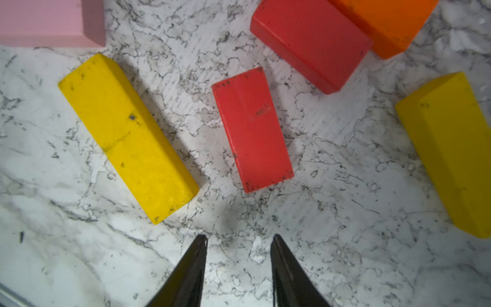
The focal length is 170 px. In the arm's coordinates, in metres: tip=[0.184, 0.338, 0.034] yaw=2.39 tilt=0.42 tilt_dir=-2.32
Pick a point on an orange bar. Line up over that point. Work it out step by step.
Orange bar: at (391, 20)
Going straight down, the gripper lands at: (241, 228)
Error right in the image ≈ 0.079 m
Error up in the image ≈ 0.115 m
Image right, in the arm's axes = (cos(yaw), sin(yaw)) = (cos(2.39), sin(2.39)) = (-0.731, 0.683)
Image up, in the arm's axes = (-sin(yaw), cos(yaw)) = (-0.683, -0.731)
Move = error right · image right + error up · image up = 0.079 · (-0.731, 0.683) + 0.115 · (-0.683, -0.731) = (-0.136, -0.030) m
Goal = tip + move = (0.184, 0.338) + (-0.136, -0.030) = (0.048, 0.308) m
Distance to move = √((-0.136)² + (-0.030)²) = 0.139 m
Lined up before moving (within 0.02 m)? 0.139 ≥ 0.02, so no
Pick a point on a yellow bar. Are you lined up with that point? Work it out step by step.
Yellow bar: at (99, 93)
Going straight down, the gripper lands at: (241, 228)
Error right in the image ≈ -0.077 m
Error up in the image ≈ 0.078 m
Image right, in the arm's axes = (cos(yaw), sin(yaw)) = (cos(2.39), sin(2.39)) = (-0.731, 0.683)
Image up, in the arm's axes = (-sin(yaw), cos(yaw)) = (-0.683, -0.731)
Move = error right · image right + error up · image up = -0.077 · (-0.731, 0.683) + 0.078 · (-0.683, -0.731) = (0.003, -0.110) m
Goal = tip + move = (0.184, 0.338) + (0.003, -0.110) = (0.187, 0.228) m
Distance to move = √(0.003² + (-0.110)²) = 0.110 m
Lined up (within 0.02 m)? 0.110 ≥ 0.02, so no
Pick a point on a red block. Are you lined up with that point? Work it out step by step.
Red block: at (243, 96)
Going straight down, the gripper lands at: (241, 228)
Error right in the image ≈ 0.000 m
Error up in the image ≈ 0.077 m
Image right, in the arm's axes = (cos(yaw), sin(yaw)) = (cos(2.39), sin(2.39)) = (-0.731, 0.683)
Image up, in the arm's axes = (-sin(yaw), cos(yaw)) = (-0.683, -0.731)
Move = error right · image right + error up · image up = 0.000 · (-0.731, 0.683) + 0.077 · (-0.683, -0.731) = (-0.053, -0.056) m
Goal = tip + move = (0.184, 0.338) + (-0.053, -0.056) = (0.131, 0.282) m
Distance to move = √((-0.053)² + (-0.056)²) = 0.077 m
Lined up (within 0.02 m)? 0.077 ≥ 0.02, so no
